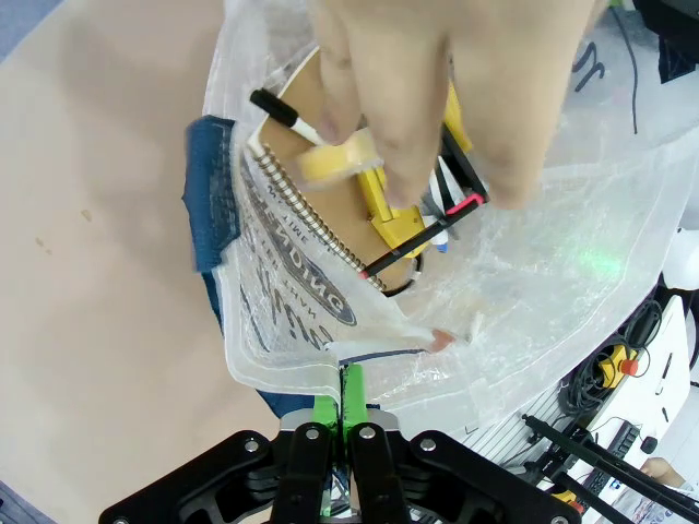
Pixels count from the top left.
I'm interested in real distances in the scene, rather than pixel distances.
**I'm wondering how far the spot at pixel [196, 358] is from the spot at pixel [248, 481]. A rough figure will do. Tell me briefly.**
31 centimetres or so.

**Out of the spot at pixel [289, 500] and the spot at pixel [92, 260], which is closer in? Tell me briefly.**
Going with the spot at pixel [289, 500].

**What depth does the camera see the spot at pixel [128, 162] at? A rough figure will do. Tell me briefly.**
31 centimetres.

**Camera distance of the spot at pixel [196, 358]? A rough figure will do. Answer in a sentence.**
It's roughly 37 centimetres from the lens.

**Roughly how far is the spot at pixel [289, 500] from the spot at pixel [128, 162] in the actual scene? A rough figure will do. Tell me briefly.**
34 centimetres or so.

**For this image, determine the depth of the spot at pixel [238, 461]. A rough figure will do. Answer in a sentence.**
I'd estimate 9 centimetres.

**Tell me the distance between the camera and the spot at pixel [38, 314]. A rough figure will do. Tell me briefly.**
Approximately 30 centimetres.

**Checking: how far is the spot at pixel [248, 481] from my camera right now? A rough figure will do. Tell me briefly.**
9 centimetres or so.

